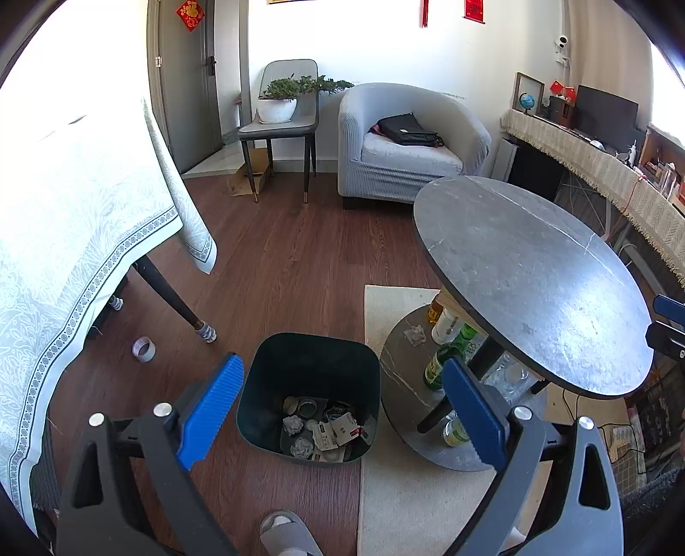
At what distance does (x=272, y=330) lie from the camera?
806 millimetres

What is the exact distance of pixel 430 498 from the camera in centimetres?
44.8

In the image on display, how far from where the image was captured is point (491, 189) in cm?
42.4

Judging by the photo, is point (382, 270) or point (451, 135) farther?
point (451, 135)

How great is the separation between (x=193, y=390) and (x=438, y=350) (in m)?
0.491

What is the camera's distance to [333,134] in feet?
4.970

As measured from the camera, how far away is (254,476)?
48.8cm

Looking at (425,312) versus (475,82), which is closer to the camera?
(425,312)

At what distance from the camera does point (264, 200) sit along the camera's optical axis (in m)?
1.416

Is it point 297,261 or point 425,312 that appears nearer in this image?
point 425,312

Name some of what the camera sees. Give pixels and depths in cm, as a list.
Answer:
- crumpled scrap [415, 333]: 64.9 cm

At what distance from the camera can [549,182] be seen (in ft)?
4.088

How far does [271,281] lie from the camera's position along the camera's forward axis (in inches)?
37.92

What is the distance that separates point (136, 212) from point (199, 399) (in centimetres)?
43.2

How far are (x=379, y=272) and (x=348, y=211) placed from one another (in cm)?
47.1

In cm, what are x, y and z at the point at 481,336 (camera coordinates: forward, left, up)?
(41.5, -25.2, -9.5)

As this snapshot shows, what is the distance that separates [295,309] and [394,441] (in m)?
0.520

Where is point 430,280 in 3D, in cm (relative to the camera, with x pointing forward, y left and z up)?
(98.2, -34.9, 1.1)
